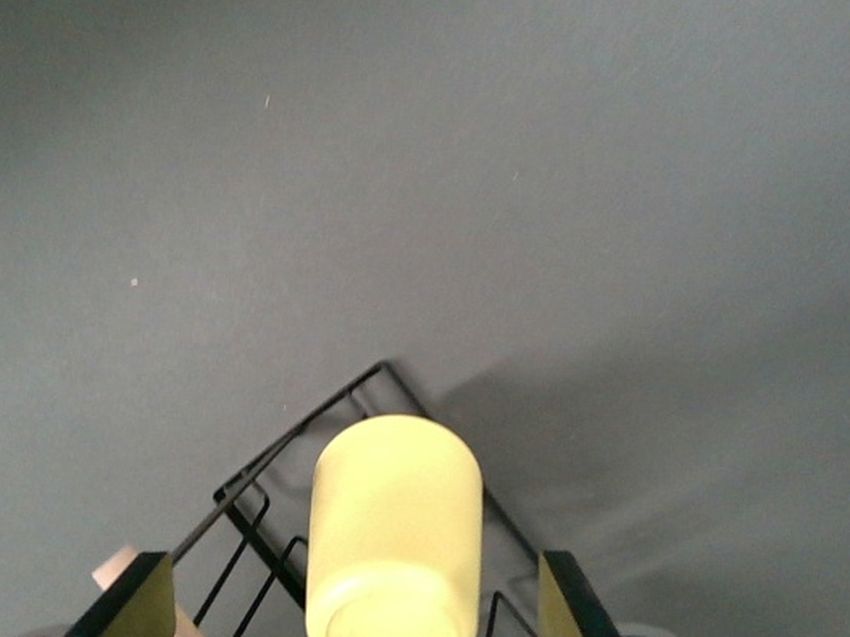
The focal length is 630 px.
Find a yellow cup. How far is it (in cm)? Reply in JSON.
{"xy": [395, 545], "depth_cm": 20.3}
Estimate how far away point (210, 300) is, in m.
0.358
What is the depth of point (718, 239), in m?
0.310
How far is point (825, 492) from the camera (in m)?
0.323
